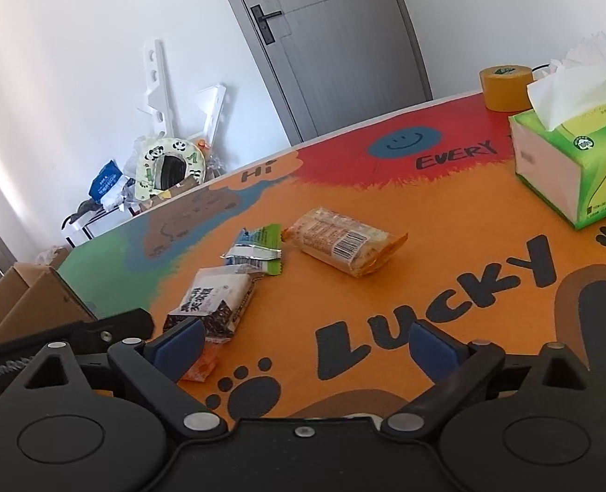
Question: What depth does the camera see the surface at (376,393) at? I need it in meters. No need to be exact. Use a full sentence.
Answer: The camera sees the surface at (376,393) at a depth of 0.17 m.

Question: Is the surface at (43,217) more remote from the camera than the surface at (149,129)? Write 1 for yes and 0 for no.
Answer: 1

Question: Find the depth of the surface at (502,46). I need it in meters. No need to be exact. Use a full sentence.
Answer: The photo places the surface at (502,46) at a depth of 0.85 m.

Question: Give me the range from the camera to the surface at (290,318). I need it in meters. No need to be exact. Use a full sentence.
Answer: Along the camera's viewing axis, the surface at (290,318) is 0.24 m out.

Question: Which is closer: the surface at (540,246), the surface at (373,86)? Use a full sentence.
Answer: When the surface at (540,246) and the surface at (373,86) are compared by distance to the camera, the closer is the surface at (540,246).

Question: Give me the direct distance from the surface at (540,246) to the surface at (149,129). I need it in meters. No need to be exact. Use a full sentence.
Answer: The vector from the surface at (540,246) to the surface at (149,129) has a length of 2.01 m.

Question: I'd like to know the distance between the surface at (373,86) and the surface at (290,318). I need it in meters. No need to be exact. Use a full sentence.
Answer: The real-world distance between the surface at (373,86) and the surface at (290,318) is approximately 1.80 m.

